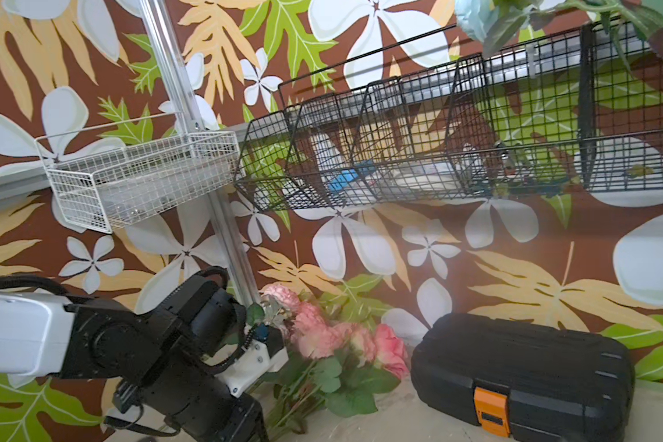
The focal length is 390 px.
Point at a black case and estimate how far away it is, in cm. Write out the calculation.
Pixel: (561, 374)
Opposite edges: (512, 437), (531, 324)
Apparent size = √((531 − 512)² + (437 − 324)²) = 115 px
Actual size ≈ 14.0 cm
Depth = focal length × actual size ÷ apparent size = 390 × 14.0 ÷ 115 = 47.5 cm
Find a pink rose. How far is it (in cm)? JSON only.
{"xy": [273, 289], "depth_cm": 73.2}
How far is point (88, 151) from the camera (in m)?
0.68
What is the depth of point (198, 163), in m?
0.67
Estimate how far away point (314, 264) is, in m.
0.80
